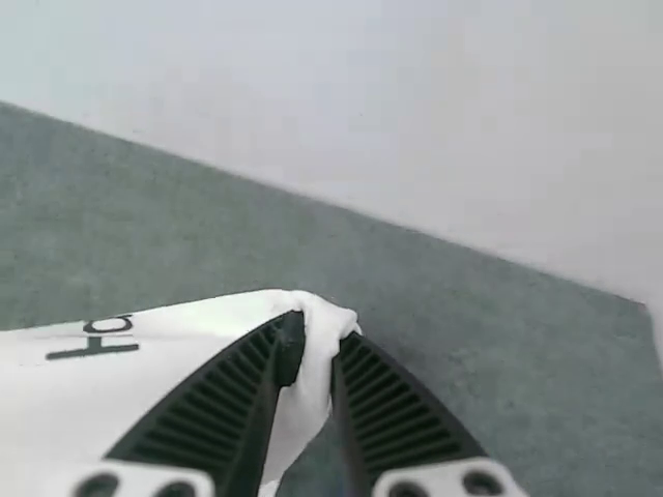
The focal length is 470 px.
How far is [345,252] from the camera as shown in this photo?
0.48m

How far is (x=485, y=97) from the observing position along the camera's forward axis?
1.288 ft

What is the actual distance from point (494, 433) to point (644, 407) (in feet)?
0.65

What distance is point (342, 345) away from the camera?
123 millimetres

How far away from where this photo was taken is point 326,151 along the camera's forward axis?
457mm

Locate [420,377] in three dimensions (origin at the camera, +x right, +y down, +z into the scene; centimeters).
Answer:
(7.2, 11.8, 43.2)

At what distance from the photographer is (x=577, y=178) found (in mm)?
448

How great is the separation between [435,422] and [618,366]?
0.53 m

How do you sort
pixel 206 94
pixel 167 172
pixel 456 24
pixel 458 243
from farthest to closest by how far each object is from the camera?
pixel 458 243 → pixel 167 172 → pixel 206 94 → pixel 456 24

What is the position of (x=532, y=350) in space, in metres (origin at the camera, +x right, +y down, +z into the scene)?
(0.200, 0.106, 0.492)

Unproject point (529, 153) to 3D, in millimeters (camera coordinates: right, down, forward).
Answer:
(173, -88, 432)

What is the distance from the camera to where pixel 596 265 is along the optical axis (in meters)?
0.55

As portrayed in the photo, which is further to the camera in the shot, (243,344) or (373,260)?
(373,260)

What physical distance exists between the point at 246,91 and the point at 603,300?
47.4cm

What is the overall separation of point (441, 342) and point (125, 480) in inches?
16.35

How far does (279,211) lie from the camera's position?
0.48 m

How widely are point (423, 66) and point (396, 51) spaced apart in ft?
0.08

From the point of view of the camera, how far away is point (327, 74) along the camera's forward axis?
1.281ft

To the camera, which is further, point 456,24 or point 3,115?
point 3,115

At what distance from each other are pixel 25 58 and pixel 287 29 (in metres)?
0.24

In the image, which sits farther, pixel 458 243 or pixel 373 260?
pixel 458 243

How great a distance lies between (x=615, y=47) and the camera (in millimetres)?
348

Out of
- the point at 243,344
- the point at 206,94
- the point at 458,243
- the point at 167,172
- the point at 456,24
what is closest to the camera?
the point at 243,344
